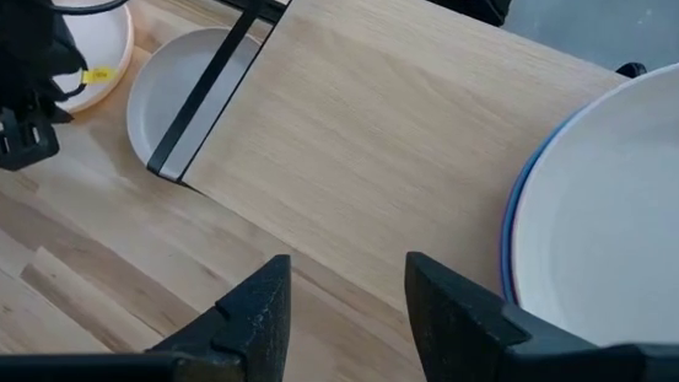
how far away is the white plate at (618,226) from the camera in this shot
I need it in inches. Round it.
around 8 inches

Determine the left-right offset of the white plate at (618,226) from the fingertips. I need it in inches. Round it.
right 6 inches

